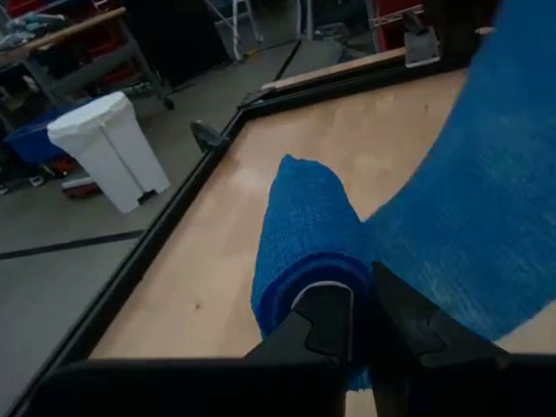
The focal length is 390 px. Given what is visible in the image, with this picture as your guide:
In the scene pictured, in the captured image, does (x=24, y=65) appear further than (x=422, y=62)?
Yes

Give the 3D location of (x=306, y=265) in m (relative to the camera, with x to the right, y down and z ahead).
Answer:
(0.007, 0.013, 0.090)

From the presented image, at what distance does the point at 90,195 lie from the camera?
291.0 cm

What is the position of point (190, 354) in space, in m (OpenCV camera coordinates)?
(-0.067, 0.114, 0.308)

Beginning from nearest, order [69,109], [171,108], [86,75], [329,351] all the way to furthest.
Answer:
[329,351], [69,109], [86,75], [171,108]

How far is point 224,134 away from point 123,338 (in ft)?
1.179

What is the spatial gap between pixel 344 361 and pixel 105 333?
359 millimetres

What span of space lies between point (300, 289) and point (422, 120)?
434mm

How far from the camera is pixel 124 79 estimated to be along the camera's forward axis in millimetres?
3965

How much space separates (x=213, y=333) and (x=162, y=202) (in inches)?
85.87

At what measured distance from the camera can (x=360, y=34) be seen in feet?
9.401

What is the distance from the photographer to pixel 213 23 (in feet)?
14.378

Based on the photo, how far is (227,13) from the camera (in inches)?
184.01

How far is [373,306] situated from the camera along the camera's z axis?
8.3 cm

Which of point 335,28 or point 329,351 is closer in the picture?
point 329,351

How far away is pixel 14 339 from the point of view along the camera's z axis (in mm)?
1820

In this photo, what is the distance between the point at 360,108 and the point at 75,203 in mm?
2779

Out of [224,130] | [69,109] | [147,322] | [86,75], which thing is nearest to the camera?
[147,322]

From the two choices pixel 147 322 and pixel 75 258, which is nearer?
pixel 147 322

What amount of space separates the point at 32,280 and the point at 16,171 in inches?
67.72

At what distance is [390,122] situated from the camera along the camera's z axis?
49.1cm

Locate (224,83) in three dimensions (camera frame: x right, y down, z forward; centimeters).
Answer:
(-53.5, -128.0, 404.1)

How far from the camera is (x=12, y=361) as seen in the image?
1.700m
